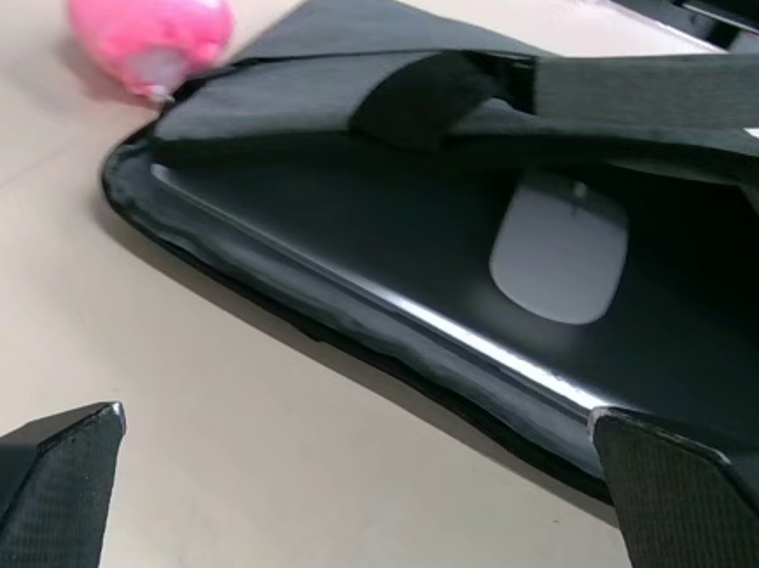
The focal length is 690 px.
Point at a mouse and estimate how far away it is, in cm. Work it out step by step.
Position in the image: (560, 250)
Opposite edges: (500, 228), (623, 269)
Span in the image = sqrt((623 - 500)^2 + (269 - 228)^2) = 130 px
True span: about 5.5 cm
Distance = focal length * true span / span in the image = 690 * 5.5 / 130 = 29.2 cm
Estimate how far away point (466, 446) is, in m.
0.26
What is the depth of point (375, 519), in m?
0.23
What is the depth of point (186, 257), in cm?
29.4
